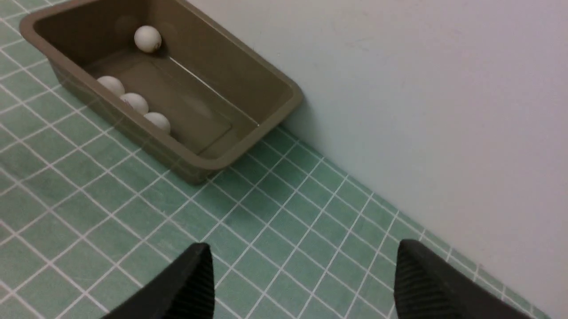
Operator: Tell me the width of the ball at (147,36) in the real world. Use m.
Robot: 0.039 m.
Operator: How far away does the ball at (147,36) sit from the point where this was shot? Use m.
Robot: 0.614 m.
